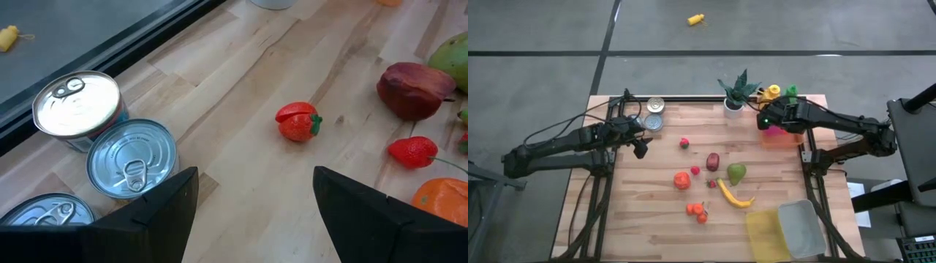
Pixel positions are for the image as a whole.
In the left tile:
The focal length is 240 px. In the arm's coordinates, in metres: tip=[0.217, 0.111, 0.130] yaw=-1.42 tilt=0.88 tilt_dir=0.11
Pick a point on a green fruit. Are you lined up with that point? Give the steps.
Green fruit: at (453, 54)
Spot straight below the gripper: (240, 227)
Gap right in the image ≈ 0.291 m
Gap up in the image ≈ 0.216 m
Image right, in the arm's axes = (cos(yaw), sin(yaw)) = (cos(-1.42), sin(-1.42)) = (0.150, -0.989)
Image up, in the arm's axes = (-sin(yaw), cos(yaw)) = (0.989, 0.150)
Move = gap right × image right + gap up × image up = 0.291 × (0.150, -0.989) + 0.216 × (0.989, 0.150) = (0.257, -0.255) m
Goal = tip + move = (0.217, 0.111) + (0.257, -0.255) = (0.474, -0.144) m
Distance to move = √(0.257² + (-0.255)²) = 0.362 m
Lined up (within 0.02 m)? 0.362 ≥ 0.02, so no
